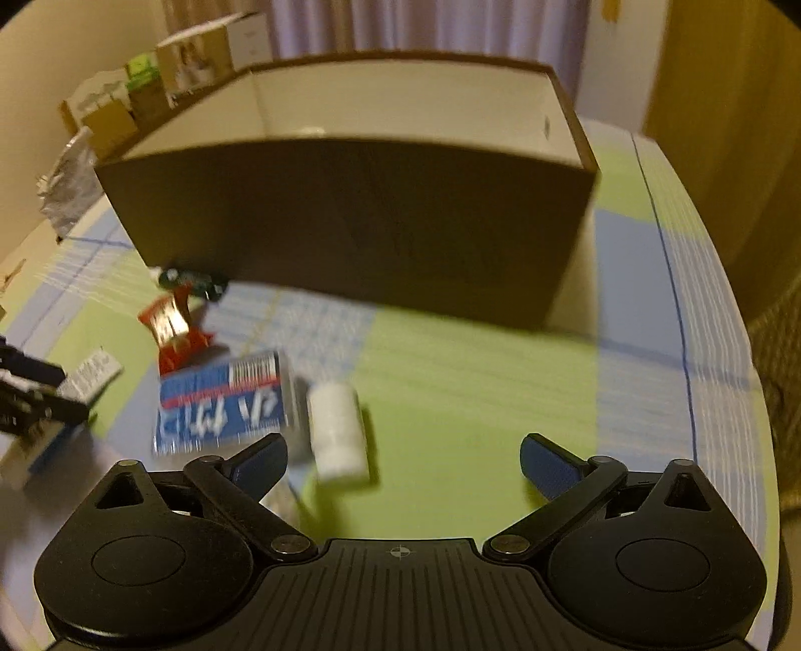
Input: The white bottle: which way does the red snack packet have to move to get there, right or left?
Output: right
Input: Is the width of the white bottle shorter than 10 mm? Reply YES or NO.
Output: NO
